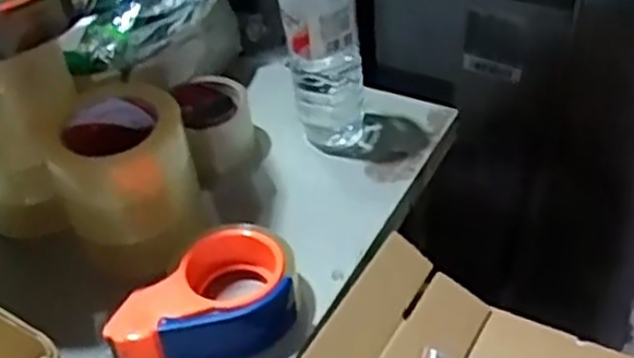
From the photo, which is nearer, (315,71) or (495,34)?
(315,71)

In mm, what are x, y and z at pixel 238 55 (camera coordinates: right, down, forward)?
(-93, -146, 946)

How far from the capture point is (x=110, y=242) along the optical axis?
68.5 centimetres

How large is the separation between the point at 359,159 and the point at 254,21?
1.011 feet

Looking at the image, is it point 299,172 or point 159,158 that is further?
point 299,172

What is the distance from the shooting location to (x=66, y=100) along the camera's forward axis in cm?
70.1

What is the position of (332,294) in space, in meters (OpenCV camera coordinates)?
(0.013, 0.095, 0.670)

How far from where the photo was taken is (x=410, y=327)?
2.144ft

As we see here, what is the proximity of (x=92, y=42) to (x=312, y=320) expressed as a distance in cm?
34.2

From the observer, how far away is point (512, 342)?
68.5cm

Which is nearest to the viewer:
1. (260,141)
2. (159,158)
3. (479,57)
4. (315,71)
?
(159,158)

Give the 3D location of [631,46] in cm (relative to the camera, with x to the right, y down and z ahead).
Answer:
(31.5, -13.3, 79.7)

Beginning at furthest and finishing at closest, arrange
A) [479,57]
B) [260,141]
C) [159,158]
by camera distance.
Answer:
[479,57] → [260,141] → [159,158]

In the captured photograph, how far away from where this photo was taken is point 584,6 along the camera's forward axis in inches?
29.96

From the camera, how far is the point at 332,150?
792mm

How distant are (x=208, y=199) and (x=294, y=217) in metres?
0.086

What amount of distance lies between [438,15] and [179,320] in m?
0.511

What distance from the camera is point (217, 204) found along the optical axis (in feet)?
2.483

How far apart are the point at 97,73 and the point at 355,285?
0.320m

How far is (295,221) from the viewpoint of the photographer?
2.391 feet

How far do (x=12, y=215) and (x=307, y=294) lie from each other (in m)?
0.278

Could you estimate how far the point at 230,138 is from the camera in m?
0.798

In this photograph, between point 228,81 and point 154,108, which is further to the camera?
point 228,81
